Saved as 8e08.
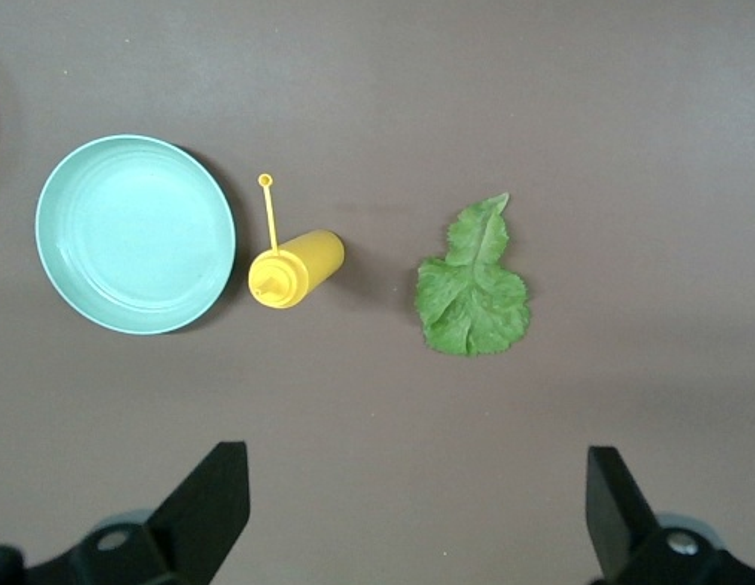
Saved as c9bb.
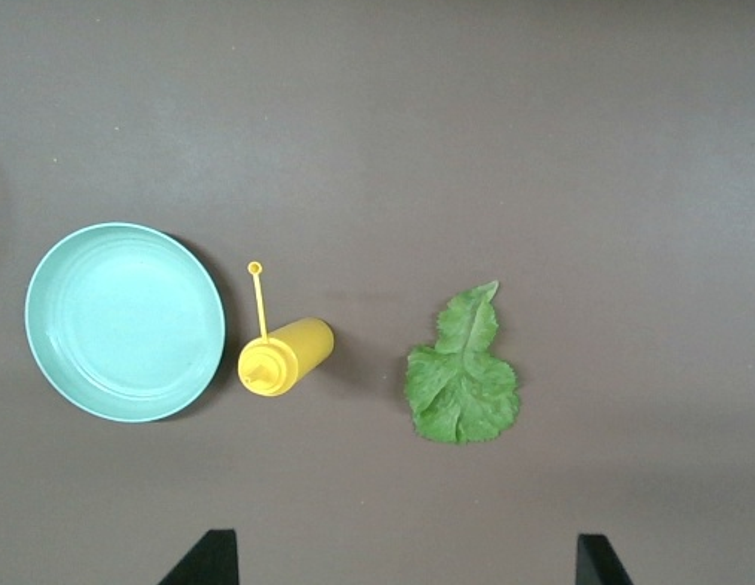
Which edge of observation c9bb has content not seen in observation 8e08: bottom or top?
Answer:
Top.
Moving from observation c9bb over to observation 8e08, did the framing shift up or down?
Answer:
Down.
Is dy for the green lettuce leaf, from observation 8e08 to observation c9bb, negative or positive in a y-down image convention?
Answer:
Positive.
